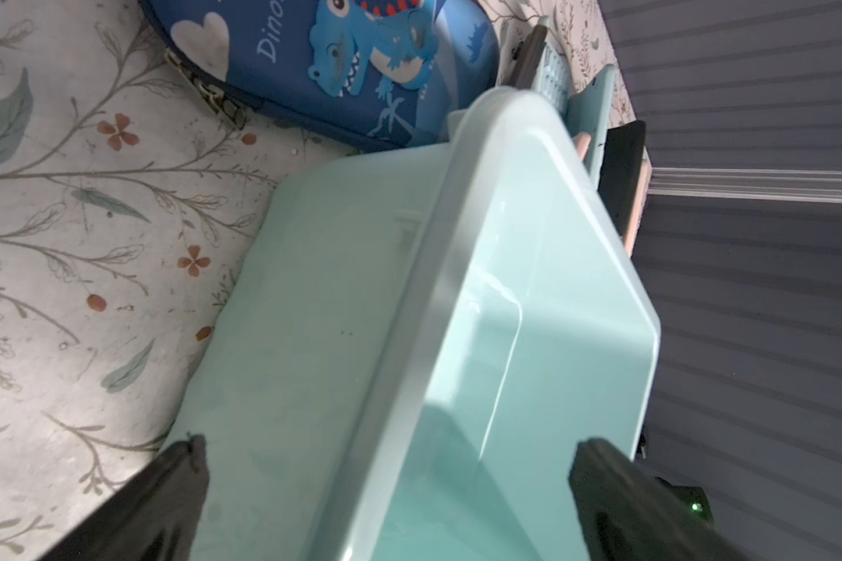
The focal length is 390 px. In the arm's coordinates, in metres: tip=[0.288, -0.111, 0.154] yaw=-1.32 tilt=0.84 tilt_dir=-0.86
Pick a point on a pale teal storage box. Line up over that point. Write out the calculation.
Pale teal storage box: at (436, 333)
Where the gripper would land: (383, 459)
Offset right in the image ≈ 0.012 m
Offset up in the image ≈ 0.028 m
Image right, in the arm's axes = (cos(yaw), sin(yaw)) = (cos(-1.32), sin(-1.32)) = (0.248, -0.969)
Image up, in the arm's axes = (-sin(yaw), cos(yaw)) = (0.969, 0.248)
Move = offset right * image right + offset up * image up = 0.012 * (0.248, -0.969) + 0.028 * (0.969, 0.248) = (0.030, -0.005) m
New position = tip + move = (0.288, -0.111) + (0.030, -0.005) = (0.318, -0.116) m
Distance to move = sqrt(0.030^2 + (-0.005)^2) = 0.030 m
Already lined up (within 0.02 m)? 0.030 >= 0.02, so no
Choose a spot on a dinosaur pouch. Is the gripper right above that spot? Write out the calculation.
Dinosaur pouch: at (297, 4)
Where the gripper would land: (383, 459)
Offset right in the image ≈ 0.043 m (measured in the arm's xy plane; from this camera angle, the point appears left of the landing spot)
Offset up in the image ≈ 0.138 m
Image right, in the arm's axes = (cos(yaw), sin(yaw)) = (cos(-1.32), sin(-1.32)) = (0.248, -0.969)
Image up, in the arm's axes = (-sin(yaw), cos(yaw)) = (0.969, 0.248)
Move = offset right * image right + offset up * image up = 0.043 * (0.248, -0.969) + 0.138 * (0.969, 0.248) = (0.144, -0.007) m
New position = tip + move = (0.288, -0.111) + (0.144, -0.007) = (0.432, -0.118) m
Distance to move = sqrt(0.144^2 + (-0.007)^2) = 0.144 m
Lined up (within 0.02 m)? 0.144 >= 0.02, so no
